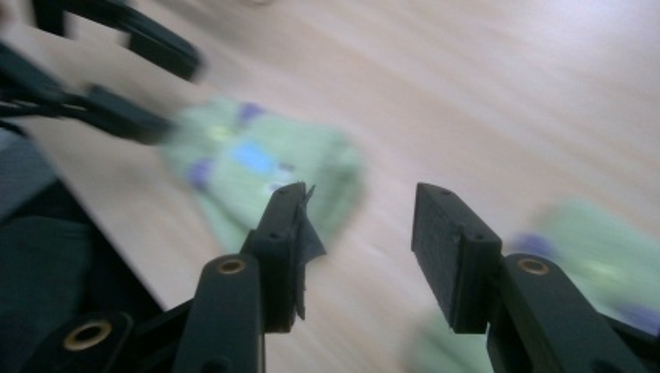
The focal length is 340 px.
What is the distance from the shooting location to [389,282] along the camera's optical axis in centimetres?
16.5

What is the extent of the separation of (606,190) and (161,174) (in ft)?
0.805

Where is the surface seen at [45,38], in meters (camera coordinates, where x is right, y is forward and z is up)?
(-0.227, 0.270, 0.119)

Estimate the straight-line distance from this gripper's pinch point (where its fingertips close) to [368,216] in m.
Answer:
0.069

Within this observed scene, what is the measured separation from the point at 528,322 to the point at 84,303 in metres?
0.310

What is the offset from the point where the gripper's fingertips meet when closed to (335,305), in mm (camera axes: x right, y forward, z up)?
(-6, 51, -51)

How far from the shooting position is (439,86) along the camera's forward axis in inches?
8.20

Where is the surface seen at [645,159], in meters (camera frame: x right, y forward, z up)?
(0.164, 0.174, 0.014)

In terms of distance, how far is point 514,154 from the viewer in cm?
18.4

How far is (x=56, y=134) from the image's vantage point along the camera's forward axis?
0.227 meters

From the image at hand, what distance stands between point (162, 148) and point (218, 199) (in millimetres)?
54

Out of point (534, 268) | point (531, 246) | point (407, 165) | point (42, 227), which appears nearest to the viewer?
point (534, 268)

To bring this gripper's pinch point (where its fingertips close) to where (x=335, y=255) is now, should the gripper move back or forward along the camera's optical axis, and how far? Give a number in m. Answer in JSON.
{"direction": "forward", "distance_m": 0.061}

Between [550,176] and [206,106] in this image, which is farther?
[206,106]

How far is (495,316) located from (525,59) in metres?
0.195

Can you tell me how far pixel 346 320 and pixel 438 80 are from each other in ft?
0.499

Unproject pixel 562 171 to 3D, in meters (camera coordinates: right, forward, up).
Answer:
(0.123, 0.177, 0.008)

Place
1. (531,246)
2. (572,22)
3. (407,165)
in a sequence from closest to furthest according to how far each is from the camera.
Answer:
(531,246), (407,165), (572,22)

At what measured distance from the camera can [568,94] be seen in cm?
19.6

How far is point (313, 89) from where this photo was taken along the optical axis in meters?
0.218

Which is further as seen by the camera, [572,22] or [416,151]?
[572,22]

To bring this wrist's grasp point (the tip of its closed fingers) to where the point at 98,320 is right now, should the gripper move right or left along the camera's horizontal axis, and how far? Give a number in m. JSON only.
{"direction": "left", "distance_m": 0.048}

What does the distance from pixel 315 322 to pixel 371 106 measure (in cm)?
12.8

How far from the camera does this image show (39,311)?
0.259 meters

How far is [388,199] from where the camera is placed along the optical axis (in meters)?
0.182

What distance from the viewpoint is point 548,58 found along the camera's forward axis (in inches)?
8.19

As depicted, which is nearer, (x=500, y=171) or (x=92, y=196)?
(x=500, y=171)
